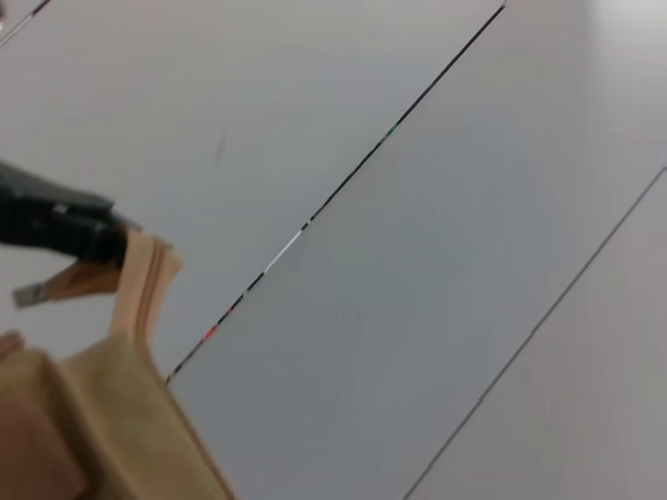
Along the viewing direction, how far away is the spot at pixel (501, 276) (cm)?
I'd estimate 65.6cm.
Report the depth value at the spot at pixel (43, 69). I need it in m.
Estimated at 0.679m.
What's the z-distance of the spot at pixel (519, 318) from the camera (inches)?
Depth: 25.1in.
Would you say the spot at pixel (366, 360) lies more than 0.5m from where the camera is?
yes
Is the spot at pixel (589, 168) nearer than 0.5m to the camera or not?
no
